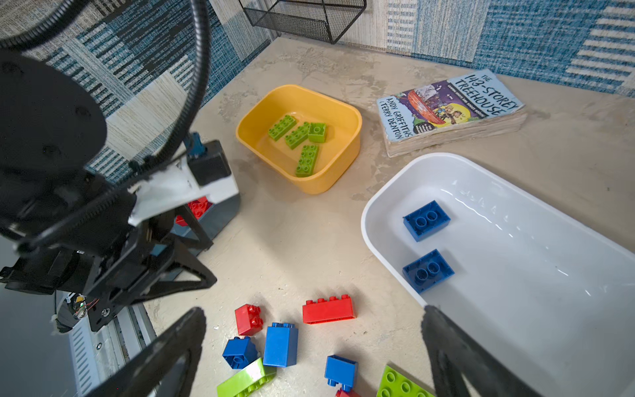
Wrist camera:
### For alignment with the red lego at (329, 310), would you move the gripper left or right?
Right.

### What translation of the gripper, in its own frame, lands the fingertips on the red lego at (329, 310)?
0.019 m to the right, 0.164 m down and 0.134 m forward.

